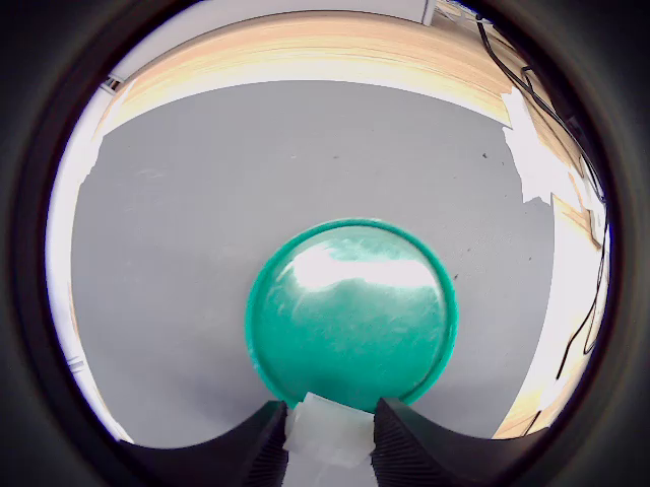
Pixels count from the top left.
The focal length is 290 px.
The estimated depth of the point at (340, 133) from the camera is 12 centimetres.
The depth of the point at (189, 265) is 12 centimetres.
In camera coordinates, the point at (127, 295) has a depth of 12 centimetres.
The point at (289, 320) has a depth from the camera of 11 centimetres.
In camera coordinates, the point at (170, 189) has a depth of 12 centimetres.
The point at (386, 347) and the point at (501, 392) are 8 centimetres apart.
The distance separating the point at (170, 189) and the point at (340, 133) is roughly 9 centimetres.
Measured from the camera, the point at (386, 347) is 11 centimetres away.
